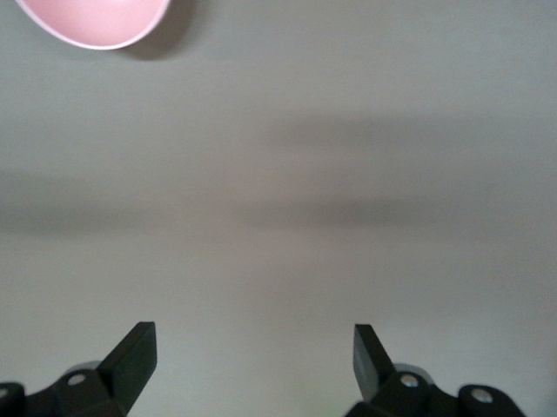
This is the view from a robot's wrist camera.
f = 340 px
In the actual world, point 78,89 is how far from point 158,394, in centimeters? Around 44.9 cm.
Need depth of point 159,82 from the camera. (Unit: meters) Looks like 0.348 m.
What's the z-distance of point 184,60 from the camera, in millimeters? I'd say 342 mm.
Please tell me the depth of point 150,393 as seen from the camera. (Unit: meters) I'd estimate 0.518 m.
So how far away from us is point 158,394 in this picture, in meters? That's 0.520 m.
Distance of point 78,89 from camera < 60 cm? Yes.
